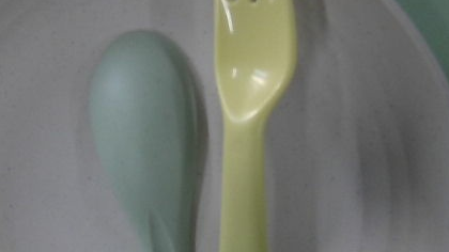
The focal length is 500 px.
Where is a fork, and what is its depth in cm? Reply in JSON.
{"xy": [249, 126], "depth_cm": 15.8}
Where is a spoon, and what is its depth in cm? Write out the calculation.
Position in the image: (145, 148)
Edge pixels: (113, 186), (202, 163)
Apparent size = sqrt((202 - 113)^2 + (186 - 163)^2) = 92 px
Real size ≈ 3.1 cm
Depth = focal length * real size / apparent size = 500 * 3.1 / 92 = 16.8 cm
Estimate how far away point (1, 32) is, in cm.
17.2
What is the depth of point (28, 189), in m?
0.182
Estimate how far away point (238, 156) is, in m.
0.158
